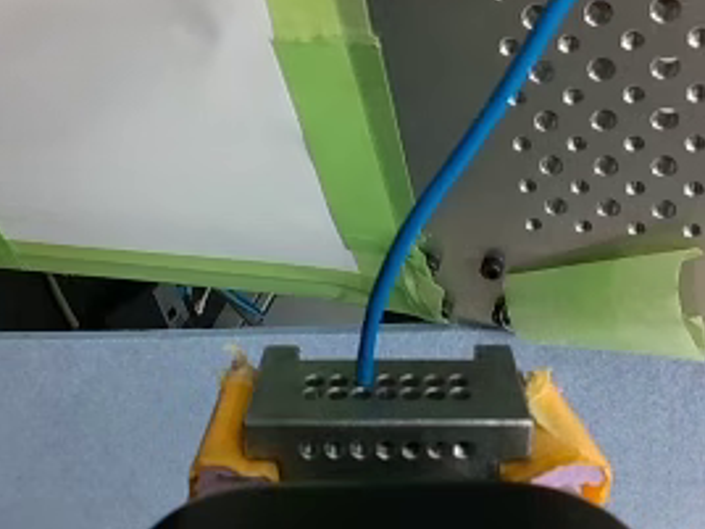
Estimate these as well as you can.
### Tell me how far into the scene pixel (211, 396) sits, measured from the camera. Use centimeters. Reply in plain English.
Pixel (211, 396) sits 44.8 cm from the camera.

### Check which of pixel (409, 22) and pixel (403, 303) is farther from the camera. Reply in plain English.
Ranking pixel (409, 22) and pixel (403, 303) by depth, the farther comes out as pixel (403, 303).

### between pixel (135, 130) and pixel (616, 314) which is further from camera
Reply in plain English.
Of pixel (135, 130) and pixel (616, 314), the one farther from the camera is pixel (135, 130).

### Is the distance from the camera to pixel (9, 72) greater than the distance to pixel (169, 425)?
no

